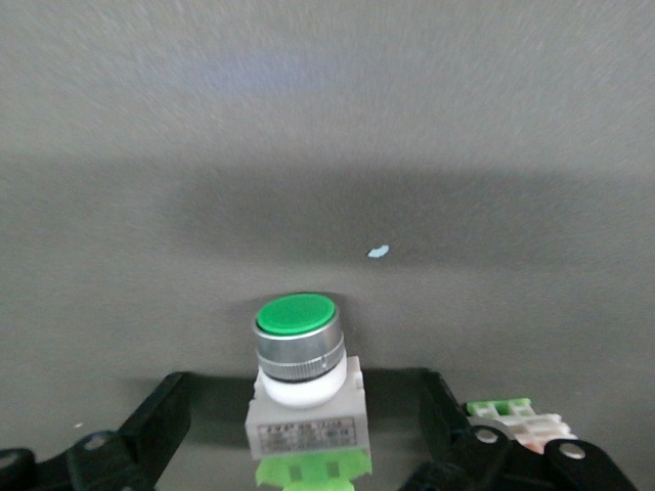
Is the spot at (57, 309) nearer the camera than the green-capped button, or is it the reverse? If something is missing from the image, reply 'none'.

green-capped button

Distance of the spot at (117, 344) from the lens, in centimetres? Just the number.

14.0

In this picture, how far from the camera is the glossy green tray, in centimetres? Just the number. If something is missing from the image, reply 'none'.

none

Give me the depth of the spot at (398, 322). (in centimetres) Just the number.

13.9

